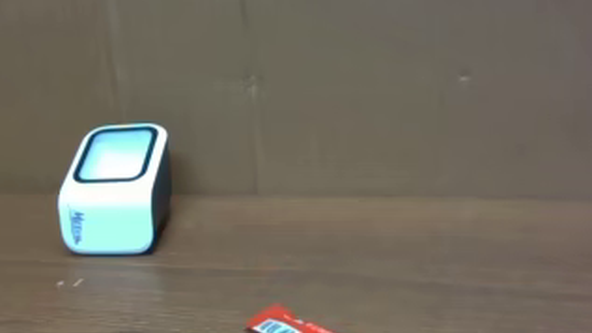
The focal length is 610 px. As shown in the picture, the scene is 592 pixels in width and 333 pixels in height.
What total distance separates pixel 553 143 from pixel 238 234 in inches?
11.67

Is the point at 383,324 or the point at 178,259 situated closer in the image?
the point at 383,324

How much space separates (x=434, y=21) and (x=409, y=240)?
0.643ft

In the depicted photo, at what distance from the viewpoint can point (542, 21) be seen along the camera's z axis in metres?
0.574

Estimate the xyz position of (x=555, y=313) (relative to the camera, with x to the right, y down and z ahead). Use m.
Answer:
(0.173, 0.101, 0.445)

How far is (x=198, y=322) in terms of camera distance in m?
0.440

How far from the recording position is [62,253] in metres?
0.549

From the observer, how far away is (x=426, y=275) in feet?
1.629

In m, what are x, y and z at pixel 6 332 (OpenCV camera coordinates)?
(-0.223, 0.127, 0.428)

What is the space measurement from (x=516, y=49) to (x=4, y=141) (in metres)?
0.565

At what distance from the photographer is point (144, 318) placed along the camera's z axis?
44.4cm

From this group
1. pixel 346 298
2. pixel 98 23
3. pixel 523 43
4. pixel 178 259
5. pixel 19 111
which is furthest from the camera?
pixel 19 111

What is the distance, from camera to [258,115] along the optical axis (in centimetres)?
64.4

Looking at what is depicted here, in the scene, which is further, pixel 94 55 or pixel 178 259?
pixel 94 55

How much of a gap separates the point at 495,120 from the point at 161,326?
36.3 cm

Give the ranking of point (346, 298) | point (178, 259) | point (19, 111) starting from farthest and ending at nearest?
point (19, 111) → point (178, 259) → point (346, 298)

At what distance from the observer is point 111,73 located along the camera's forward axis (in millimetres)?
654

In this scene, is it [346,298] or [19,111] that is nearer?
[346,298]

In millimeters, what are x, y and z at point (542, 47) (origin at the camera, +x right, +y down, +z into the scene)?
(205, -99, 581)

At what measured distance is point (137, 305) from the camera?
0.461m

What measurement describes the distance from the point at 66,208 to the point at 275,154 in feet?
0.754

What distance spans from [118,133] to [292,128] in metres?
0.179

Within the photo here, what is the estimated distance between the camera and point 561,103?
0.594 metres
